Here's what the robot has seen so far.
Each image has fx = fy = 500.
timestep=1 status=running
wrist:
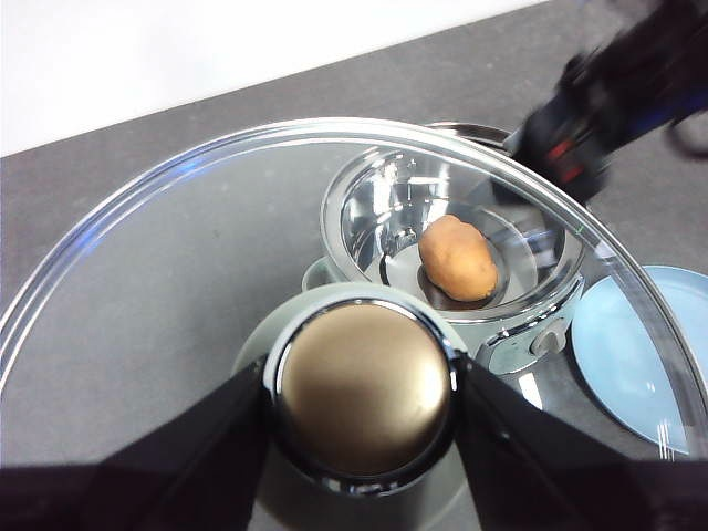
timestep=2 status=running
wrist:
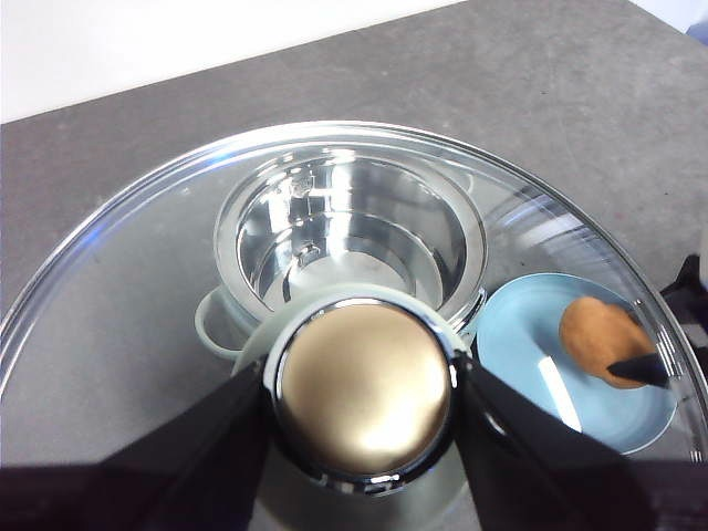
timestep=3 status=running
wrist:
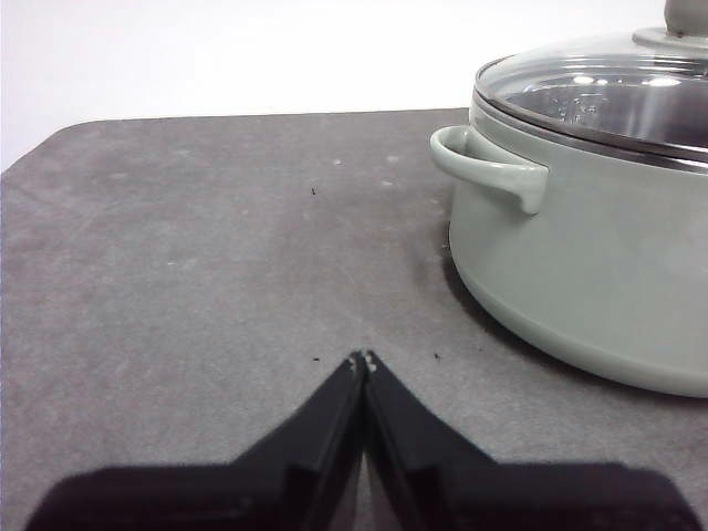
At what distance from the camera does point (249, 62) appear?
Point (249, 62) sits about 28.7 inches away.
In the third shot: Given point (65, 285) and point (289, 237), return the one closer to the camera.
Point (65, 285), I think.
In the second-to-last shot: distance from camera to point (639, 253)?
That's 24.3 inches.
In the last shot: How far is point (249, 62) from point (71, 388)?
Around 22.6 inches.
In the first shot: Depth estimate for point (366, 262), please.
20.1 inches or so.
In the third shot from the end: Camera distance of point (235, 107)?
It's roughly 32.0 inches from the lens.
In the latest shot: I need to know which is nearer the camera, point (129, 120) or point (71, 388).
point (71, 388)
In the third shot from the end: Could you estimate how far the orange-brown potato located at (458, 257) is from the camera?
18.2 inches or so.
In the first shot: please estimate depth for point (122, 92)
It's about 30.4 inches away.
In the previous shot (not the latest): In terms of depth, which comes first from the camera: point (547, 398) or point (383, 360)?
Point (383, 360) is in front.
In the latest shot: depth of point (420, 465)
Close to 3.0 inches.
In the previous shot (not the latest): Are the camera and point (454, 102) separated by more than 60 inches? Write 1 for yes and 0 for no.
0
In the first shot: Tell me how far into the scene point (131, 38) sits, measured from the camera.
About 28.3 inches from the camera.
